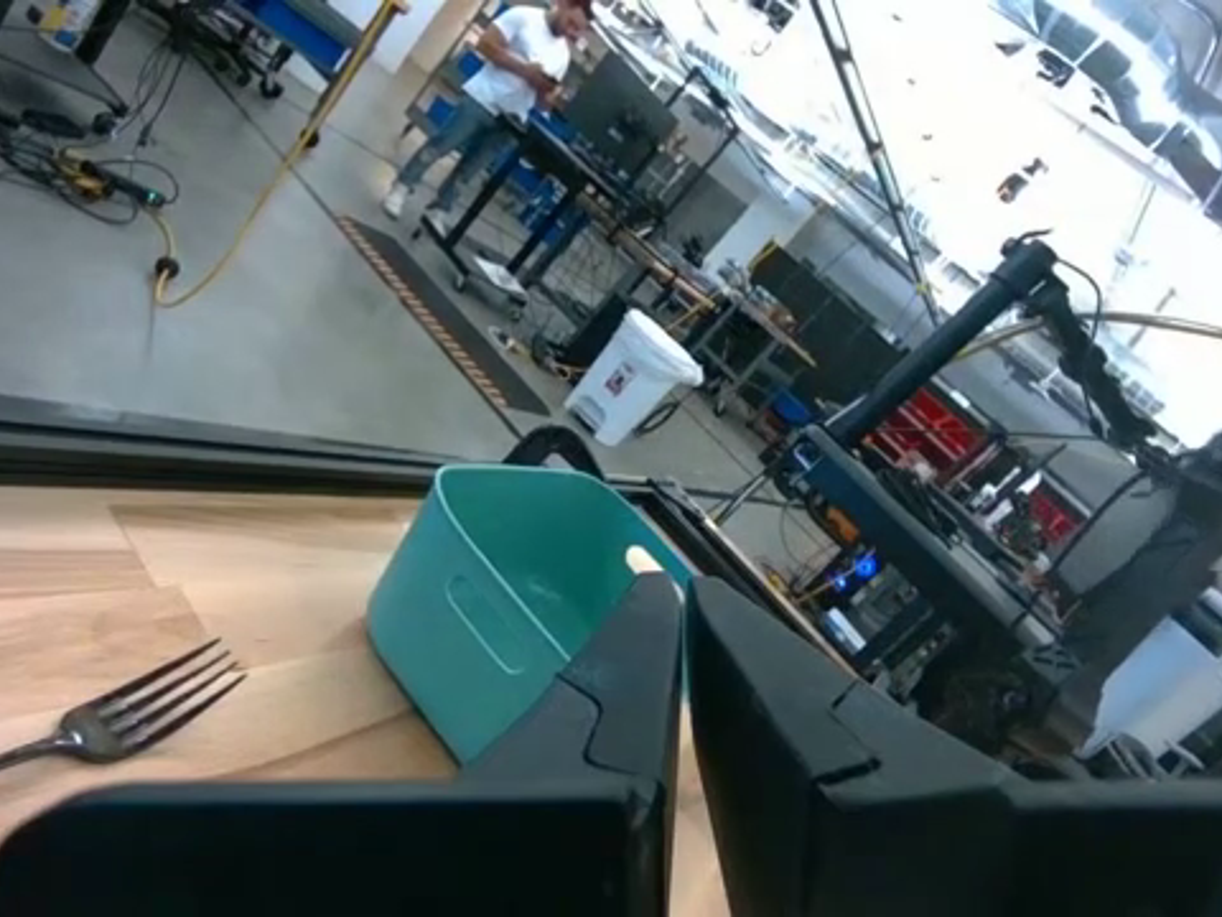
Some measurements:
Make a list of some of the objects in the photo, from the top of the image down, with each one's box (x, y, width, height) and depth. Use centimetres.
1. black computer monitor: [563, 53, 114, 123]; 416.8 cm
2. black desk: [412, 115, 214, 188]; 438.2 cm
3. white plastic bucket: [565, 308, 138, 138]; 408.5 cm
4. black desk: [787, 425, 275, 232]; 87.4 cm
5. teal plastic bin: [369, 466, 321, 296]; 47.5 cm

